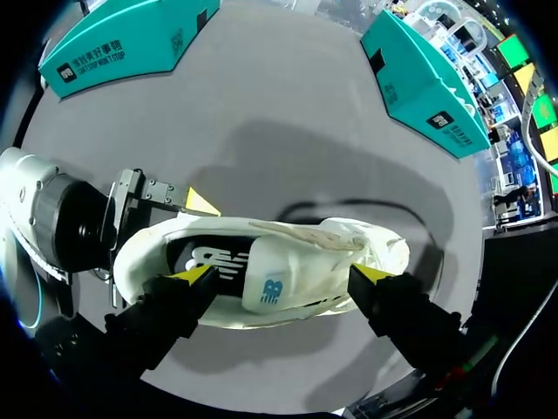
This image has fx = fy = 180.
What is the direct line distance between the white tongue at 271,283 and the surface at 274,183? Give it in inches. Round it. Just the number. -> 5
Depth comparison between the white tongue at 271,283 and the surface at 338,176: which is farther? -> surface at 338,176
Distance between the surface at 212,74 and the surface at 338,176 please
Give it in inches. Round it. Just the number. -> 10
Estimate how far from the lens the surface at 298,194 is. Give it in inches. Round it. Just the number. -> 9
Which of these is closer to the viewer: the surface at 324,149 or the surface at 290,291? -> surface at 290,291
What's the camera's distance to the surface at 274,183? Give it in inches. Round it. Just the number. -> 8
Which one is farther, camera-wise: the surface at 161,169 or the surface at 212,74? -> surface at 212,74
